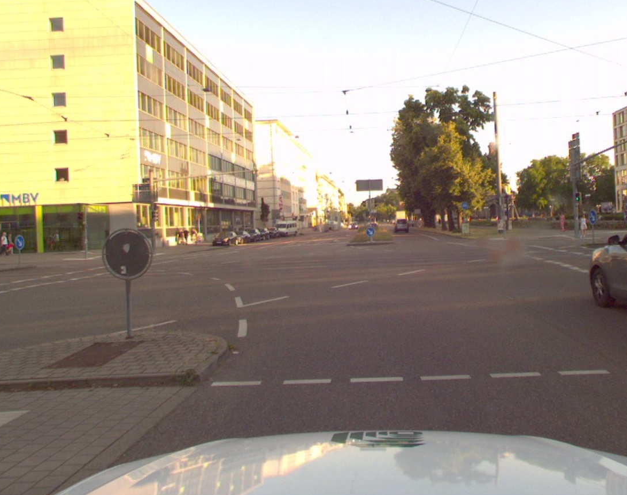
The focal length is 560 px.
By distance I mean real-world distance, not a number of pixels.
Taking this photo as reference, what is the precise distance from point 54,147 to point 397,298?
4817 centimetres

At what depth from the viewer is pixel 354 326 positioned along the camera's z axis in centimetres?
832

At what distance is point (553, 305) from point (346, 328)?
12.7ft

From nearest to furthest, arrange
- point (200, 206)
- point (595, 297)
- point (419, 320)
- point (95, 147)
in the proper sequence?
point (419, 320) < point (595, 297) < point (95, 147) < point (200, 206)

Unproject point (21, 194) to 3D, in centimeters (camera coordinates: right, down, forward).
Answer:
(-2315, -429, 4756)

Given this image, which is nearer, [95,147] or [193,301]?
[193,301]

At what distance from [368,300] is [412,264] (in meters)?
7.77

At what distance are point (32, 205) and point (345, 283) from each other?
151 feet

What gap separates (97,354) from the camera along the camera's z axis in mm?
6968

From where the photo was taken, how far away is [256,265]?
70.1 ft

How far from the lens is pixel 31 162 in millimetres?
51640

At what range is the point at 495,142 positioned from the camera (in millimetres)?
46238

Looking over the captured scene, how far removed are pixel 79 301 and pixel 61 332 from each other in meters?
4.18

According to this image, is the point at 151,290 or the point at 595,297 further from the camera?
the point at 151,290

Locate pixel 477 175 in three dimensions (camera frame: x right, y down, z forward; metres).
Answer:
(15.98, -6.84, 51.79)

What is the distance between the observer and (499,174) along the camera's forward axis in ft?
152

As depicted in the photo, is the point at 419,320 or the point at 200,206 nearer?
the point at 419,320

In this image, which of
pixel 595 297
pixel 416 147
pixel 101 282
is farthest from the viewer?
pixel 416 147

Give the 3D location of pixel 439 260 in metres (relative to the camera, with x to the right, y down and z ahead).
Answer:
(4.48, 0.44, 19.10)

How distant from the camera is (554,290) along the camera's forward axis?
11.1 metres

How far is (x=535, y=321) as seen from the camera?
812cm

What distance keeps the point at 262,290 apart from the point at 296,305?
272 cm

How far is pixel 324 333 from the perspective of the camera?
26.0 ft
